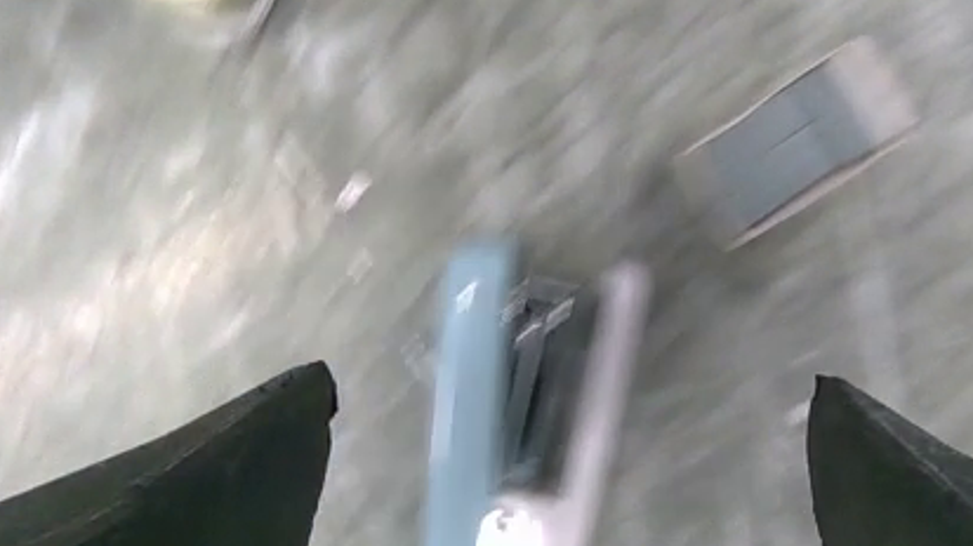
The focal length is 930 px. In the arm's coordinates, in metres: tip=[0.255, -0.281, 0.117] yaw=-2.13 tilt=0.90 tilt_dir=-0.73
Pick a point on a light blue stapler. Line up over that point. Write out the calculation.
Light blue stapler: pixel (495, 460)
Where the gripper would land: (514, 353)
Offset right in the image ≈ -0.005 m
Offset up in the image ≈ -0.027 m
Image right, in the arm's axes = (cos(yaw), sin(yaw)) = (cos(-2.13), sin(-2.13)) = (-0.531, -0.848)
Image up, in the arm's axes = (-sin(yaw), cos(yaw)) = (0.848, -0.531)
Move = offset right × image right + offset up × image up = -0.005 × (-0.531, -0.848) + (-0.027) × (0.848, -0.531) = (-0.020, 0.019) m
Goal = tip + move = (0.255, -0.281) + (-0.020, 0.019) = (0.235, -0.262) m
Distance to move = √((-0.020)² + 0.019²) = 0.028 m
Lined up before the move (within 0.02 m)? 0.028 ≥ 0.02, so no
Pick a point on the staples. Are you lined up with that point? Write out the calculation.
Staples: pixel (797, 140)
Where the gripper would land: (514, 353)
Offset right in the image ≈ 0.081 m
Offset up in the image ≈ 0.059 m
Image right, in the arm's axes = (cos(yaw), sin(yaw)) = (cos(-2.13), sin(-2.13)) = (-0.531, -0.848)
Image up, in the arm's axes = (-sin(yaw), cos(yaw)) = (0.848, -0.531)
Move = offset right × image right + offset up × image up = 0.081 × (-0.531, -0.848) + 0.059 × (0.848, -0.531) = (0.007, -0.100) m
Goal = tip + move = (0.255, -0.281) + (0.007, -0.100) = (0.262, -0.381) m
Distance to move = √(0.007² + (-0.100)²) = 0.100 m
Lined up (within 0.02 m)? 0.100 ≥ 0.02, so no
